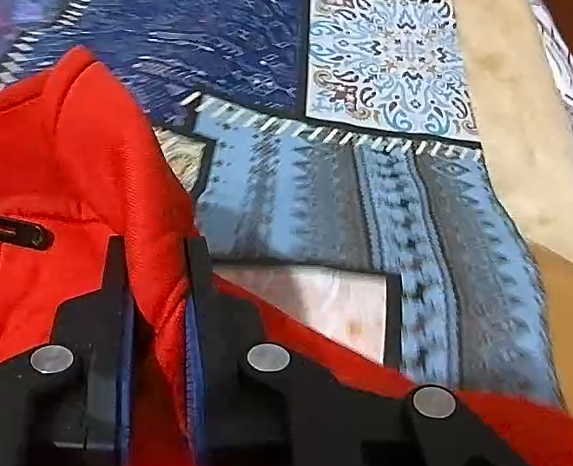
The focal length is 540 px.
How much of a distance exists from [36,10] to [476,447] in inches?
17.67

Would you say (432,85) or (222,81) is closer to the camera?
(222,81)

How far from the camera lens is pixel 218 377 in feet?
0.281

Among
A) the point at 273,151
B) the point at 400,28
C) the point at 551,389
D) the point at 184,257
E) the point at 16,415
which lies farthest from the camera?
the point at 400,28

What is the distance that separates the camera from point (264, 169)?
0.943ft

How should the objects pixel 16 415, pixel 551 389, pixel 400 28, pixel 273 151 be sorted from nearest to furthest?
pixel 16 415 < pixel 551 389 < pixel 273 151 < pixel 400 28

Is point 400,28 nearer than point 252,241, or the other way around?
point 252,241

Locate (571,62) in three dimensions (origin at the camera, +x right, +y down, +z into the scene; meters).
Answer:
(0.315, -0.157, 0.494)

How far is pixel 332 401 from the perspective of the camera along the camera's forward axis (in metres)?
0.079

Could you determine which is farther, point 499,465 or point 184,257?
point 184,257

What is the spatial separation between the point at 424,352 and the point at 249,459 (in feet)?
0.492

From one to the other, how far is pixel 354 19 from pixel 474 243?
0.219 metres

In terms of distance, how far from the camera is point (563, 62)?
48.1cm

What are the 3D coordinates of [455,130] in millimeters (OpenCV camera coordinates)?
(119, -65, 353)

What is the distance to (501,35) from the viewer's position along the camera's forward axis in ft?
1.341

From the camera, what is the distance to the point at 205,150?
0.292 metres

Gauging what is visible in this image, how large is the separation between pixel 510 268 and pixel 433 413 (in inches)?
7.73

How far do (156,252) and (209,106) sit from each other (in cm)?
22.3

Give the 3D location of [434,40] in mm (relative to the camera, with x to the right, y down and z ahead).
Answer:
(122, -142, 389)

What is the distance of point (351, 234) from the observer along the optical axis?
0.815ft

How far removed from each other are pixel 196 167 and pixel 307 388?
0.209 m

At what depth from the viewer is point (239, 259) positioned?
229 millimetres

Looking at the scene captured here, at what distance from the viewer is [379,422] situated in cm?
8.0
